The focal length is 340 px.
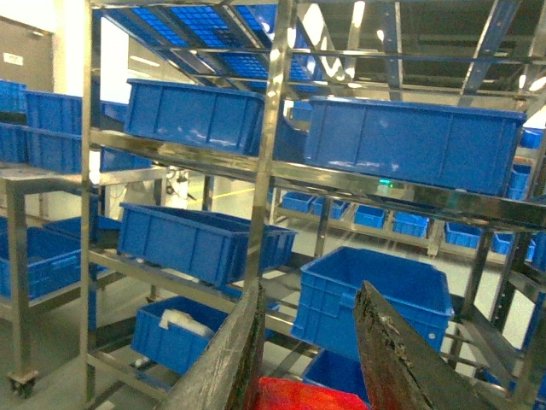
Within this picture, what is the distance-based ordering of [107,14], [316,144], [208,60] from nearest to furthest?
[316,144], [107,14], [208,60]

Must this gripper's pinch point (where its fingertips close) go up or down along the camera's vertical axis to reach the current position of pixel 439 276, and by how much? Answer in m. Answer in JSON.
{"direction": "down", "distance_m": 0.168}

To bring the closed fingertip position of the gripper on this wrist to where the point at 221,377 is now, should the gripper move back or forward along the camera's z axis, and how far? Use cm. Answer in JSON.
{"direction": "back", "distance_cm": 3.7}

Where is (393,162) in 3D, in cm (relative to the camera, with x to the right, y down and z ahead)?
(27.4, -12.1, 80.6)

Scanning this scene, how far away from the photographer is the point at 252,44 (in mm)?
1143

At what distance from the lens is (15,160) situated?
1.556 metres

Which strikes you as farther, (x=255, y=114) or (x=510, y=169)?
(x=255, y=114)

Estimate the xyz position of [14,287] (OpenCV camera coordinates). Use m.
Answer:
(-0.977, 0.272, 1.264)

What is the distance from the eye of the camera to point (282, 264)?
5.325ft

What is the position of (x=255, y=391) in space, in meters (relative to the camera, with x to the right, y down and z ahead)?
(-0.006, 0.051, 0.097)

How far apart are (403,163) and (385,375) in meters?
0.786

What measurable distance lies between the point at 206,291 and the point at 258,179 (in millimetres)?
385

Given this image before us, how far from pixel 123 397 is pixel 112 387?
9.0 cm

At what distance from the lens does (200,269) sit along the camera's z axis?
42.50 inches

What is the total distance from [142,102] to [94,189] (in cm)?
34.3

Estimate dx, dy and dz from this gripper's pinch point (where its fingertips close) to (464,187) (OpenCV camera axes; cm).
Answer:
(40.4, -8.1, 64.9)

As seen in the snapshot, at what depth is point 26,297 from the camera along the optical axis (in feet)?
4.269

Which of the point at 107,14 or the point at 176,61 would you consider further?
the point at 176,61

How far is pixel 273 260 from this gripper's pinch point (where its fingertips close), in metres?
1.376

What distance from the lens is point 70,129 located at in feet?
4.720

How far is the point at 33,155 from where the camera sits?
153.6 centimetres

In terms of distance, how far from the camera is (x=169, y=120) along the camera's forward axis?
1.055m

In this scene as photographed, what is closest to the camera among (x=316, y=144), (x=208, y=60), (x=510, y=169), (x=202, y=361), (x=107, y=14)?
(x=202, y=361)

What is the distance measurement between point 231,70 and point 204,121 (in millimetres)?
581

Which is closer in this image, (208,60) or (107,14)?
(107,14)

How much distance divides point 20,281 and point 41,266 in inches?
3.94

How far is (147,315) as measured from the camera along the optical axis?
1.314 m
